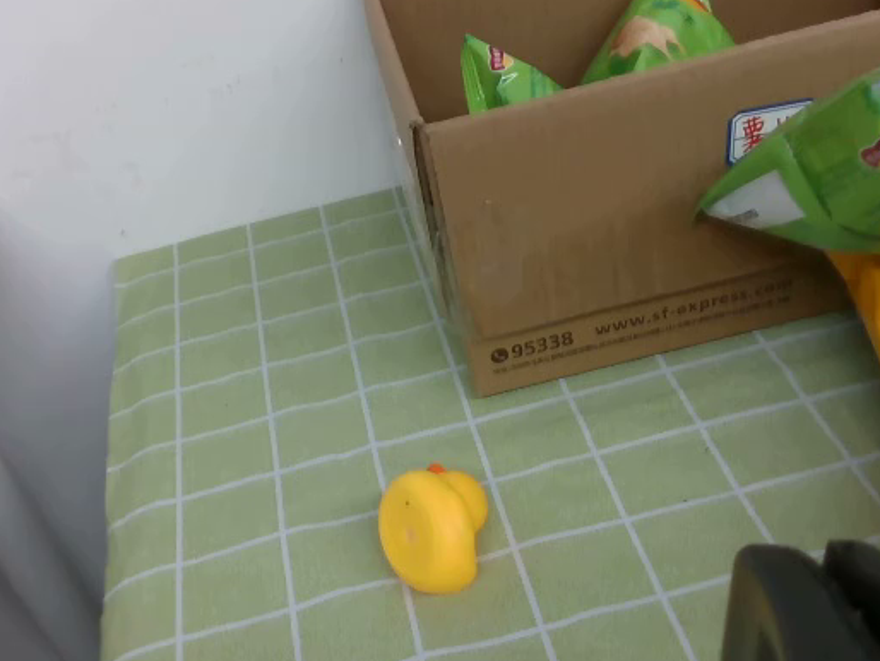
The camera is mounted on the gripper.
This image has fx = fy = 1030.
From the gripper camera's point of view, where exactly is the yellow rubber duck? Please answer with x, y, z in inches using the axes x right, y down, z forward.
0.5, 2.3, 16.0
